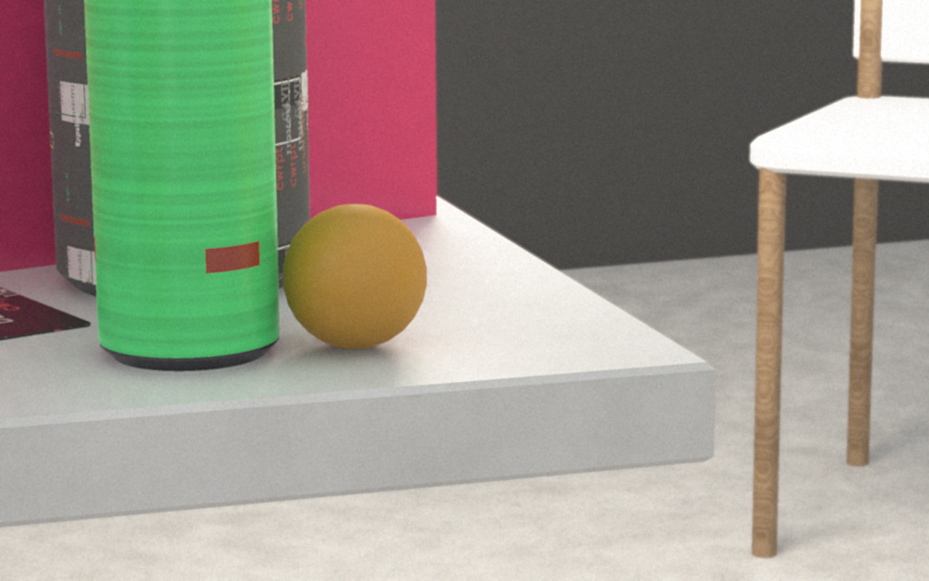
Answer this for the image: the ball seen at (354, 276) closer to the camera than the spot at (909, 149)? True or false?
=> True
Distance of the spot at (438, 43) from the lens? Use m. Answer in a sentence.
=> The camera's distance to the spot at (438, 43) comes out to 3.88 m.
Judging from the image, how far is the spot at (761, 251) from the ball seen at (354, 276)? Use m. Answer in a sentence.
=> From the spot at (761, 251) to the ball seen at (354, 276) it is 1.84 m.
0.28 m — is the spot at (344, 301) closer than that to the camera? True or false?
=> False
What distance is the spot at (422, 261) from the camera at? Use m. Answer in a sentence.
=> The z-distance from the camera to the spot at (422, 261) is 0.68 m.
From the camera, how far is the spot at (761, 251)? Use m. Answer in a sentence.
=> The distance between the lens and the spot at (761, 251) is 2.47 m.
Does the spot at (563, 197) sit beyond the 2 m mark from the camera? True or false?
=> True
